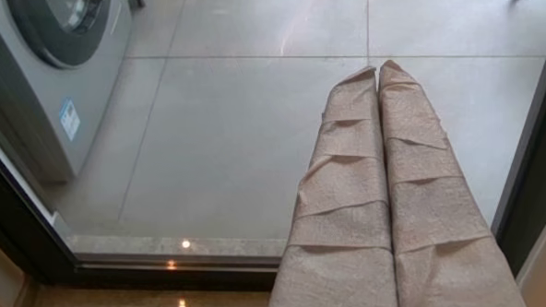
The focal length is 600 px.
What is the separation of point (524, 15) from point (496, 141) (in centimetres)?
48.0

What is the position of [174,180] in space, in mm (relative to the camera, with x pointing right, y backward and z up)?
(-232, -1502, -65)

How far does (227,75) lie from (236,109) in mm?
129

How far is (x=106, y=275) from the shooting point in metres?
1.311

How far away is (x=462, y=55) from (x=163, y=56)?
0.850m

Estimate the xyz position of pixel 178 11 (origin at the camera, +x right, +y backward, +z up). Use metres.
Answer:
(-0.283, -1.857, 0.436)

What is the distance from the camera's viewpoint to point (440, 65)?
5.258 ft

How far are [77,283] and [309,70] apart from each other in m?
0.790

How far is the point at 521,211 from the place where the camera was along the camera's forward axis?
985 mm

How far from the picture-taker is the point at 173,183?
1499 millimetres

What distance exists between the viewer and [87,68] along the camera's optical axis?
1.478 meters

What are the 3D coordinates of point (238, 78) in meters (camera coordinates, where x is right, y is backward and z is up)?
(-0.089, -1.668, 0.206)

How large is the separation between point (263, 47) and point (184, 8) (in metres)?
0.310

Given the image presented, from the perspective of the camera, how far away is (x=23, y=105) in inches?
49.82

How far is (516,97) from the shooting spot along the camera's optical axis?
1.507 metres

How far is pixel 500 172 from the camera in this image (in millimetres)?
1381

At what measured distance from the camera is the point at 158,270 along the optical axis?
129.1 cm

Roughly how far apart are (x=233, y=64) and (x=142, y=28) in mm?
332
